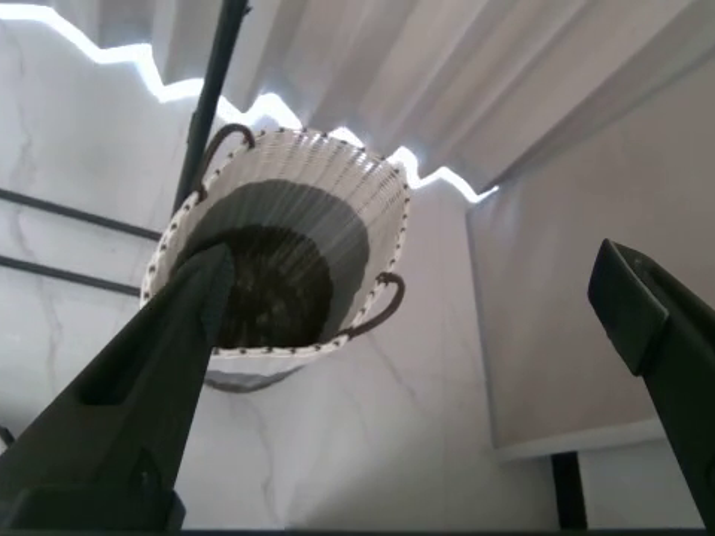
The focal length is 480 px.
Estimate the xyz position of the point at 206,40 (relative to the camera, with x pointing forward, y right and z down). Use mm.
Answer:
(1193, -372, -559)

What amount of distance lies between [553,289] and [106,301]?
1.079m

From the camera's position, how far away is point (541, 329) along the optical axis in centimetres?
126.9

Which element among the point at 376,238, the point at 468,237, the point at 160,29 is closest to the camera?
the point at 376,238

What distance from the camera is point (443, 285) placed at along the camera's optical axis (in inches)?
56.54

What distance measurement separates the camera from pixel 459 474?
1.215m

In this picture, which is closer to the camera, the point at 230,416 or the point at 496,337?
the point at 230,416

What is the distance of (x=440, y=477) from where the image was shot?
118.7 centimetres

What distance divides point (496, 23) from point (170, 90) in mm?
834

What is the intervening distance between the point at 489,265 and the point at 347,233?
646mm

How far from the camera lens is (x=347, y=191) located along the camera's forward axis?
0.931 m

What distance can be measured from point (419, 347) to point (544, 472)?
0.505m

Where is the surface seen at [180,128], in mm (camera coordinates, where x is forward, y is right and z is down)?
(1263, -457, -361)

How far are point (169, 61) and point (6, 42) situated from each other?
1.153 feet

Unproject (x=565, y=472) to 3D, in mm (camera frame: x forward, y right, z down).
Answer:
(1290, 571, 564)

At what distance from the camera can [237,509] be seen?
0.971 m

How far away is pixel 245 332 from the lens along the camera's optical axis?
1.080 metres

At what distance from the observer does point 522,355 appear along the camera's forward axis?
1.302 meters

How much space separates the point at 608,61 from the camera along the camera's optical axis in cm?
107.3

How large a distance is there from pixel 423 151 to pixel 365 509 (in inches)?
38.27

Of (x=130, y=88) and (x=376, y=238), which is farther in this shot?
(x=130, y=88)

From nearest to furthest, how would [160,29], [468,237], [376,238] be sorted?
[376,238], [160,29], [468,237]

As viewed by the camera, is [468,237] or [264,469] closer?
[264,469]
